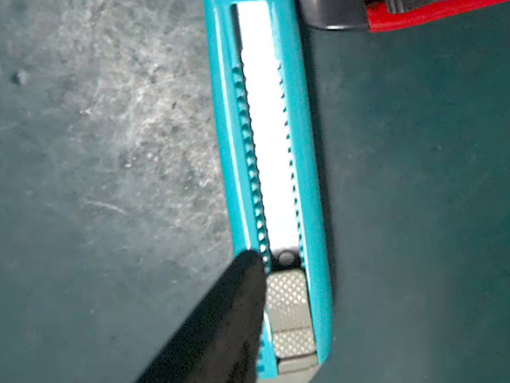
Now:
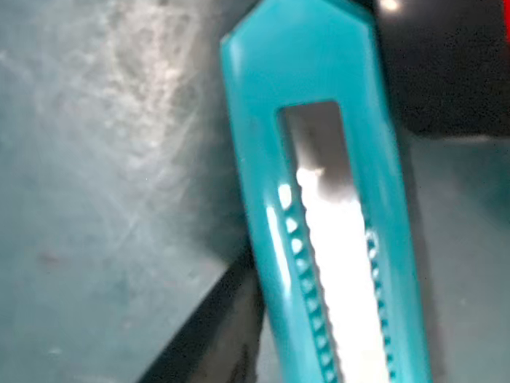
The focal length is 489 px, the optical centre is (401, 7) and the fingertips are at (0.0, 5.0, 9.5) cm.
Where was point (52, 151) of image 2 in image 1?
[95, 40]
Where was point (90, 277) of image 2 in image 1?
[114, 122]
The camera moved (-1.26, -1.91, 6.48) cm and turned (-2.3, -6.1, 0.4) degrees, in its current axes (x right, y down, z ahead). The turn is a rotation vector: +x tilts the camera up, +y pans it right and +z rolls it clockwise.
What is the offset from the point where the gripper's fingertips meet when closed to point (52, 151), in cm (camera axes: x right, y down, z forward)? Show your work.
Match in image 1: (95, 40)
Lens distortion: small
With the camera's turn undone = (95, 40) rotated by (2.3, 6.1, -0.4) degrees = (164, 21)
Shift in y = 21 - 151 = -130 px
Pixels from centre = 21 - 7 = 14 px
Depth = (focal length × move down - pixels from centre × move ahead) / shift = (489 × (-1.91) - 14 × 6.48) / (-130) = (-933.99 - 90.72) / (-130) = -1024.71 / (-130) = 7.9 cm
Right of the camera = (x - centre x) × depth / focal length = (52 - 401) × 7.9 / 489 = -5.6 cm
Down from the camera = (y - centre y) × depth / focal length = (151 - 7) × 7.9 / 489 = 2.3 cm
Offset = (right, down, depth) - fingertips = (-5.6, 2.3, 7.9) - (0.0, 5.0, 9.5) = (-5.6, -2.7, -1.6) cm
Is that point where the fingertips would close? no
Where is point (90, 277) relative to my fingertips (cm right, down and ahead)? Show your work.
Match in image 1: (114, 122)
Lens distortion: small
With the camera's turn undone = (114, 122) rotated by (2.3, 6.1, -0.4) degrees = (183, 98)
Shift in y = 98 - 277 = -179 px
Pixels from centre = 98 - 7 = 91 px
Depth = (focal length × move down - pixels from centre × move ahead) / shift = (489 × (-1.91) - 91 × 6.48) / (-179) = (-933.99 - 589.68) / (-179) = -1523.67 / (-179) = 8.5 cm
Right of the camera ≈ -5.4 cm
Down from the camera ≈ 4.4 cm
Offset = (right, down, depth) - fingertips = (-5.4, 4.4, 8.5) - (0.0, 5.0, 9.5) = (-5.4, -0.6, -1.0) cm
Is that point where the fingertips would close? no
